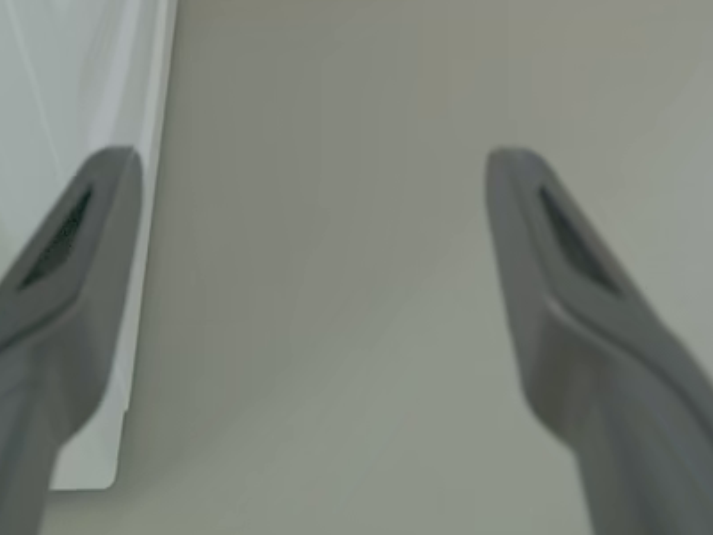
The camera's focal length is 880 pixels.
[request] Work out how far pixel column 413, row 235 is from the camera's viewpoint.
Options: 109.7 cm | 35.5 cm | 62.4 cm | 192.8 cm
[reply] 62.4 cm
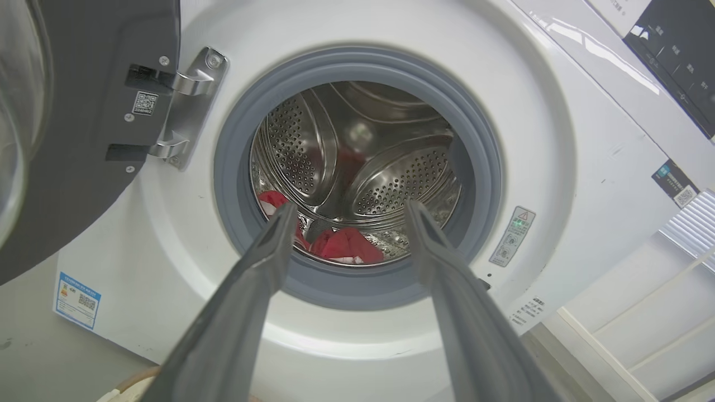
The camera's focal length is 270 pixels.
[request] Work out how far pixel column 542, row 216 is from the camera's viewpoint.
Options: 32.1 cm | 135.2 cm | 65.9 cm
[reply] 32.1 cm
